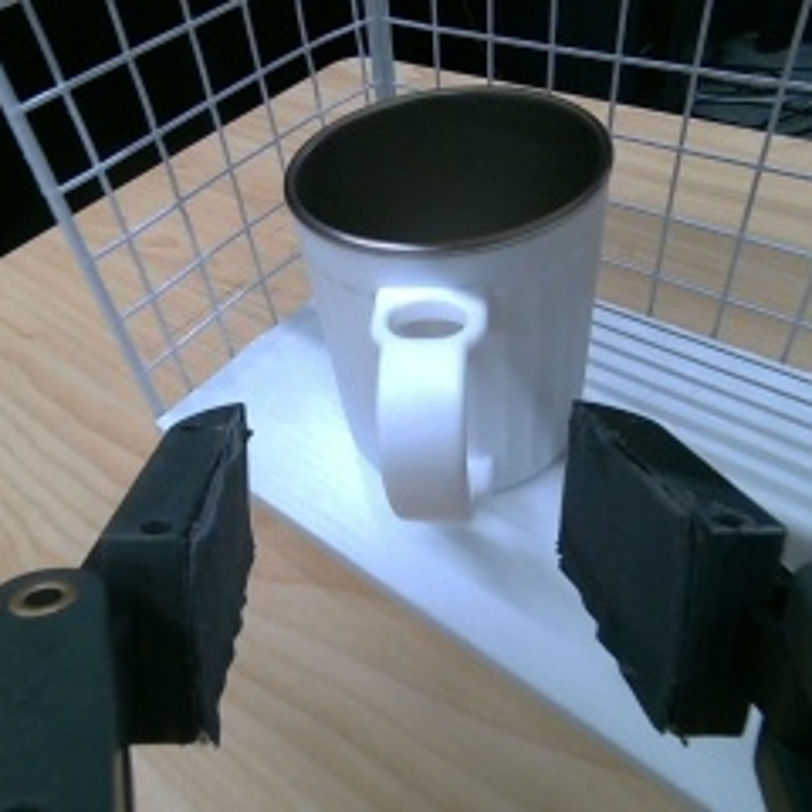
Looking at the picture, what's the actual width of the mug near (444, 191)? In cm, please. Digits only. 7.5
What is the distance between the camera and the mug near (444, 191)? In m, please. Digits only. 0.243
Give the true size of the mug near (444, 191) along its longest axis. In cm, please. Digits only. 12.3
